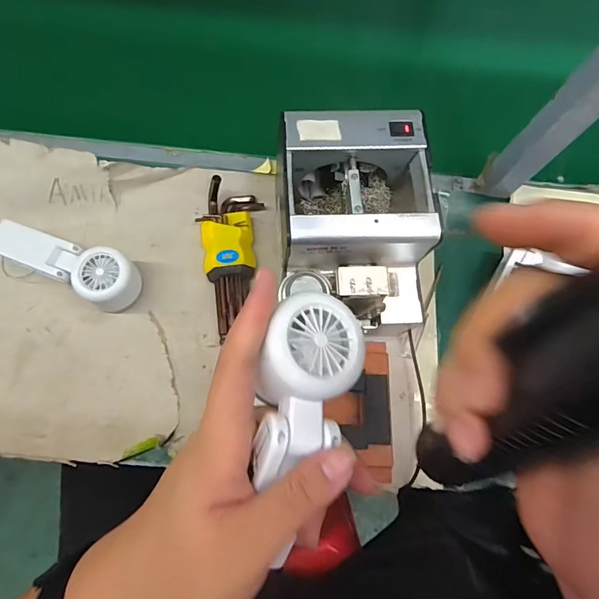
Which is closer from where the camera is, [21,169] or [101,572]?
[101,572]

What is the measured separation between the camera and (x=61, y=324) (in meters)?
0.453

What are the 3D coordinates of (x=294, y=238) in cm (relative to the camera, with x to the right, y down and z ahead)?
(-0.5, -4.9, 33.8)

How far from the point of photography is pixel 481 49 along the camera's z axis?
73.6 centimetres

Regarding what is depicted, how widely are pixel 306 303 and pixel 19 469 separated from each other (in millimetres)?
1286

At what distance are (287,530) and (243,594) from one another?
33mm

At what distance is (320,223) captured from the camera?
343mm

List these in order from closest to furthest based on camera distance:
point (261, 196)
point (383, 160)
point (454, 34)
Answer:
point (383, 160) < point (261, 196) < point (454, 34)

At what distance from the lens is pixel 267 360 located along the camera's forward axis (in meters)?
0.216

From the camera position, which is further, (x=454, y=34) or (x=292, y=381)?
(x=454, y=34)

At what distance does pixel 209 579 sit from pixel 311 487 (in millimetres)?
58

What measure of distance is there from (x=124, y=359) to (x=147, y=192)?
0.190 meters

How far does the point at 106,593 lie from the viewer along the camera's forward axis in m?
0.210

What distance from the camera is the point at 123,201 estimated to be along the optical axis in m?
0.490

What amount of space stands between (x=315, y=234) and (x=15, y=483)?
4.089ft

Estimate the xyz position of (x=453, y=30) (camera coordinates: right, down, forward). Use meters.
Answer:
(0.265, -0.465, 0.730)

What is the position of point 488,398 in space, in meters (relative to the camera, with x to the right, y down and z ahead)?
(0.059, 0.031, 0.141)

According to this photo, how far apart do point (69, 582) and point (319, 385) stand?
15.9 cm

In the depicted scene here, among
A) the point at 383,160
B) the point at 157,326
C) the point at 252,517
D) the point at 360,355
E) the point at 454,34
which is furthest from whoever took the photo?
the point at 454,34

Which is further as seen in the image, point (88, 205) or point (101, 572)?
point (88, 205)

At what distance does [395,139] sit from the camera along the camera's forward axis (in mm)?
367

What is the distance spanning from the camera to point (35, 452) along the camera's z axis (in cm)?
41.1

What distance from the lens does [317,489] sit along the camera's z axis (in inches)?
8.22
